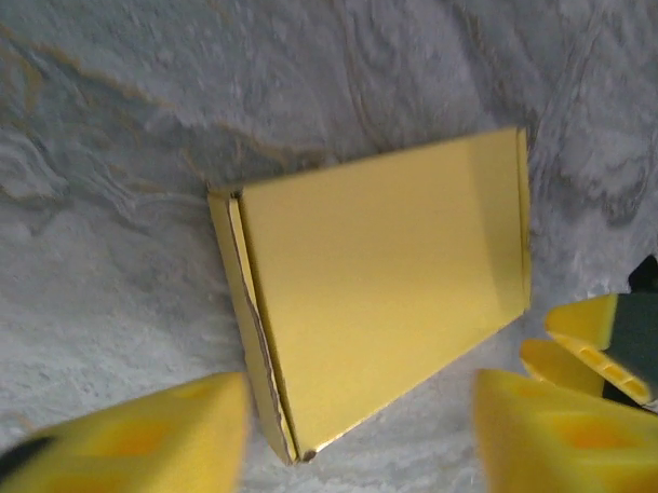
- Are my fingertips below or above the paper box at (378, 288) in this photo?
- below
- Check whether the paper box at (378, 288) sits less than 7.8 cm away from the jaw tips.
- no
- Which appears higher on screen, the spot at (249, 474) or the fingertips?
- the fingertips
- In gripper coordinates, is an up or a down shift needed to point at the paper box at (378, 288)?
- down
